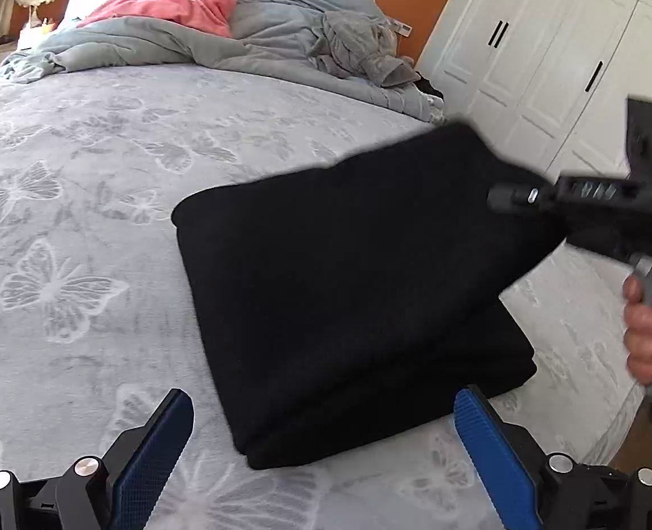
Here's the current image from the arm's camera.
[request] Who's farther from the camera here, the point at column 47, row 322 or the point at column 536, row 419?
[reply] The point at column 536, row 419.
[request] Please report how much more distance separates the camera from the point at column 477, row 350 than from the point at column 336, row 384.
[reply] Around 8.6 centimeters.
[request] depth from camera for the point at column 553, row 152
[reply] Around 147.0 centimeters.
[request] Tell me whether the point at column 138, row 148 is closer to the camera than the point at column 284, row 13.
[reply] Yes.
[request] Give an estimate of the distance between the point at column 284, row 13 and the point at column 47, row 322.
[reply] Around 153.1 centimeters.
